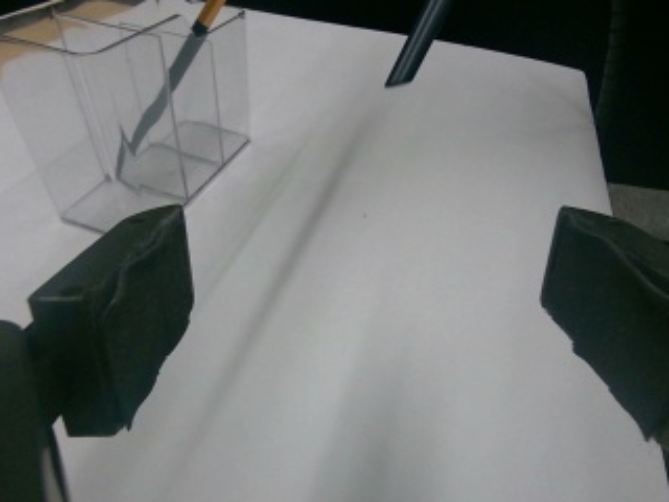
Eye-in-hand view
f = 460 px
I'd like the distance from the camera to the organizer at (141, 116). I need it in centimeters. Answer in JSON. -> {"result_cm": 21.0}
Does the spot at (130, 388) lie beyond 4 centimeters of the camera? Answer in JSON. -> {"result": true}
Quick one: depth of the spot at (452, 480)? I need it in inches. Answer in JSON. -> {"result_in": 6.6}
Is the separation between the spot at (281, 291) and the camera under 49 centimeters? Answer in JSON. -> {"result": true}
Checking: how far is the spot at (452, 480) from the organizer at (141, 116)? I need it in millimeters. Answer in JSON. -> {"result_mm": 203}
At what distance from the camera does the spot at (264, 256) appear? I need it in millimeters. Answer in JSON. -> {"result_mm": 246}
